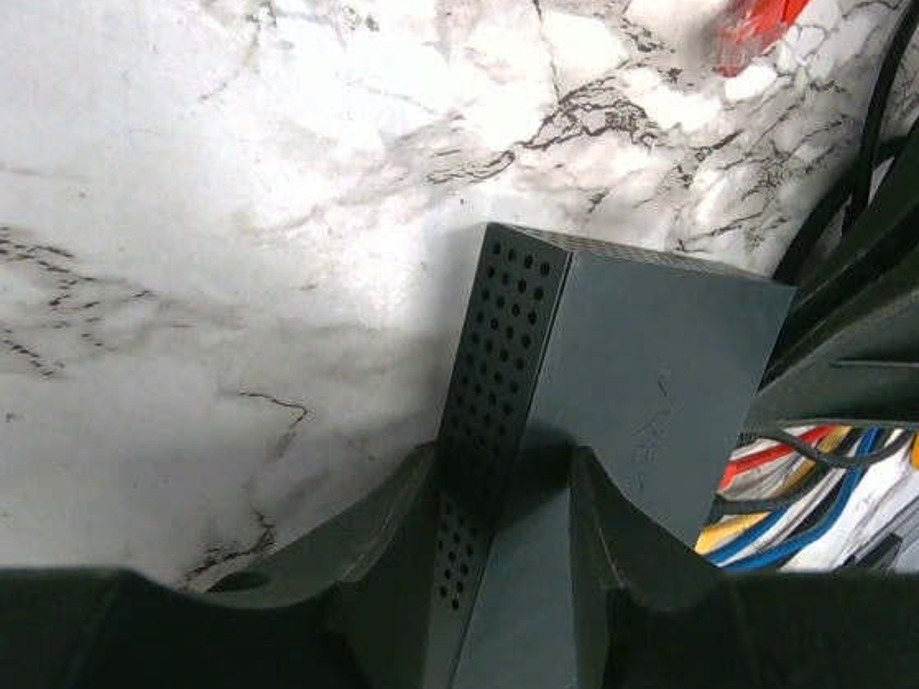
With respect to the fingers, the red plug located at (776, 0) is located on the right.
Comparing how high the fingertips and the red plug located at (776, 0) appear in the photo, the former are lower.
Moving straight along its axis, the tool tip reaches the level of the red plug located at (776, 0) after 95mm.
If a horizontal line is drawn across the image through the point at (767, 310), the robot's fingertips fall below it.
